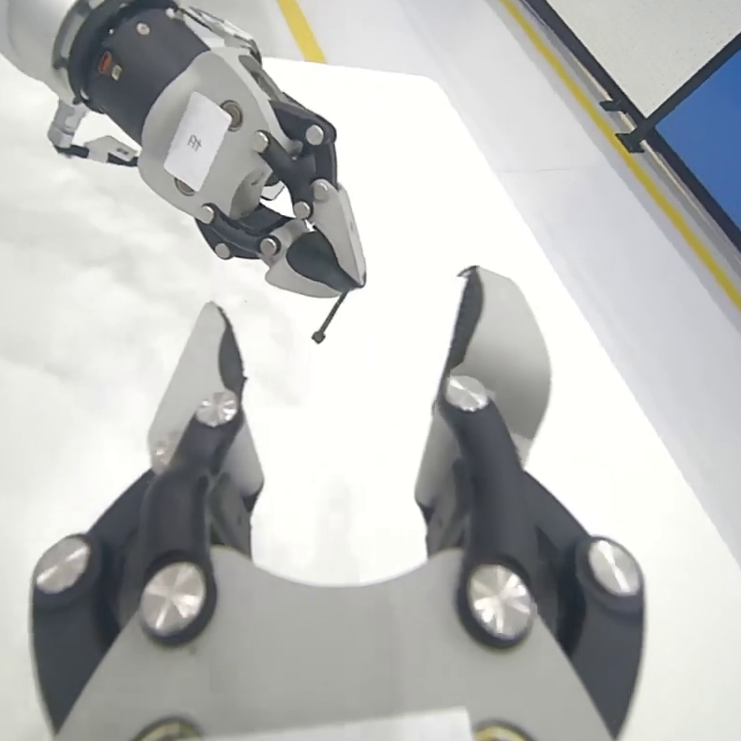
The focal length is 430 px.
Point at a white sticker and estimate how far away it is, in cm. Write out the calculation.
Pixel: (200, 134)
Edges: (179, 179), (214, 102)
Size in pixels = √((214 - 179)² + (179 - 102)²) = 85 px
True size ≈ 3.7 cm
Distance = focal length · true size / size in pixels = 430 · 3.7 / 85 = 18.7 cm
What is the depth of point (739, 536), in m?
1.286
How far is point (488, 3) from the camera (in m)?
2.360
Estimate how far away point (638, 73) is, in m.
2.058
